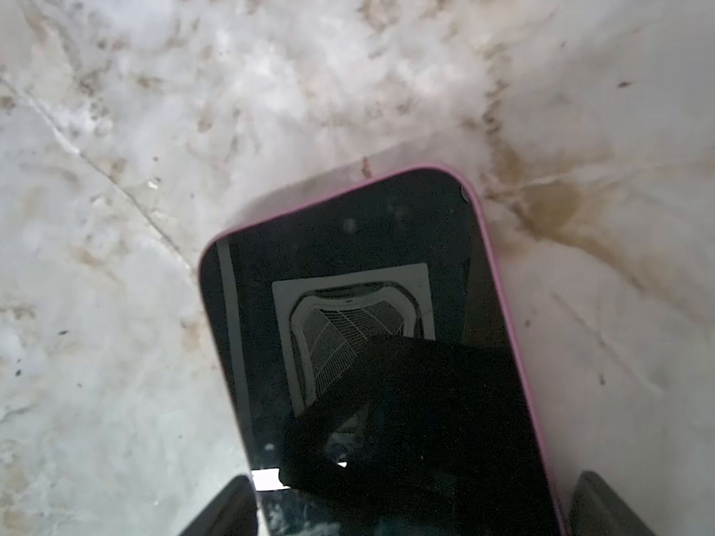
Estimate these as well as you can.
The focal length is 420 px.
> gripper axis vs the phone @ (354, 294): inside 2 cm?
No.
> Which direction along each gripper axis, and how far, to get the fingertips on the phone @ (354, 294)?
1.3 cm to the left, 3.5 cm up, 2.4 cm forward.
